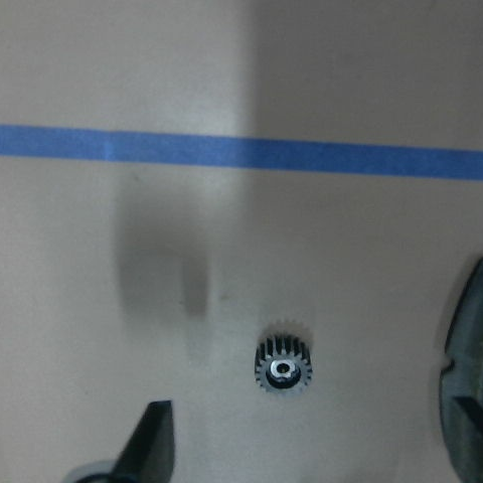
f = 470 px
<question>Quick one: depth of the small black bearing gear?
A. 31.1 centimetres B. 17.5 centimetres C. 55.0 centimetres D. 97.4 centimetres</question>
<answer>B.</answer>
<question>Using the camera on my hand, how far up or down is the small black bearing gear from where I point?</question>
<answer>Up by 1.1 centimetres</answer>
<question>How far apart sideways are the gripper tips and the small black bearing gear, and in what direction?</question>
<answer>Left by 0.9 centimetres</answer>
